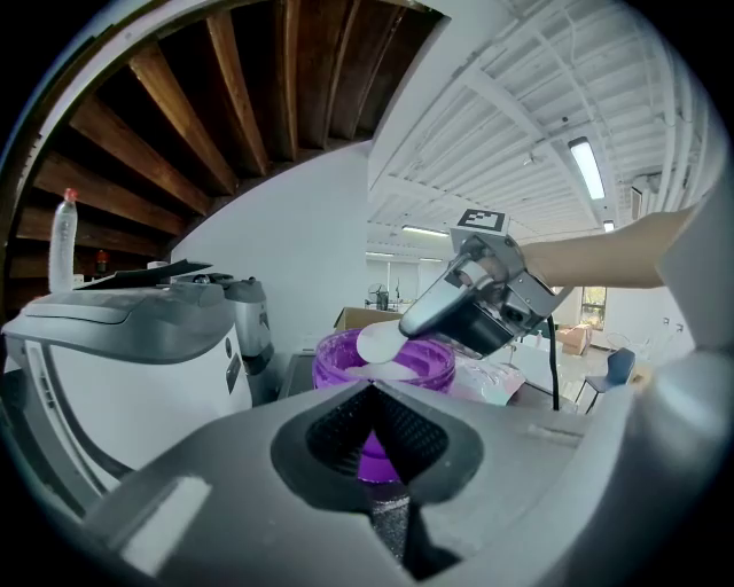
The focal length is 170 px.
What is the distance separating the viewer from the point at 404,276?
18.767 ft

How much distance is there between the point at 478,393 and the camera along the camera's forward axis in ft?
0.76

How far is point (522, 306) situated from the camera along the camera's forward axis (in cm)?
12.9

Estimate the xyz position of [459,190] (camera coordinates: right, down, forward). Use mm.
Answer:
(1403, -1602, 2246)

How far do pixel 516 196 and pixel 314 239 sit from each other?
307.4cm

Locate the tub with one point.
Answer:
(389, 365)

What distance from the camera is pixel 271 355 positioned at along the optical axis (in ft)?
3.36

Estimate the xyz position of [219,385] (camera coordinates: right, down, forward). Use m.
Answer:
(-0.306, 0.188, 0.268)

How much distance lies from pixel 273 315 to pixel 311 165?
4.209 feet

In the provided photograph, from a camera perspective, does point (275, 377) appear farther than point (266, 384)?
Yes

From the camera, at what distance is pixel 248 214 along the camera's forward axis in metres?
1.11

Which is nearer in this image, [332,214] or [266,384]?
[266,384]

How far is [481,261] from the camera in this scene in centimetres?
16.1

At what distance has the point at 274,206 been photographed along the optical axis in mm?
1176

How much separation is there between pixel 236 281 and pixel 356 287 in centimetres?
93.2

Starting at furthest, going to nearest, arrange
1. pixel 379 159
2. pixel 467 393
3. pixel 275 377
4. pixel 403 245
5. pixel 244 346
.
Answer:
pixel 403 245 > pixel 379 159 > pixel 275 377 > pixel 244 346 > pixel 467 393

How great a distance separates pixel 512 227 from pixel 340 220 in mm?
4089

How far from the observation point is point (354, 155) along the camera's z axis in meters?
1.34
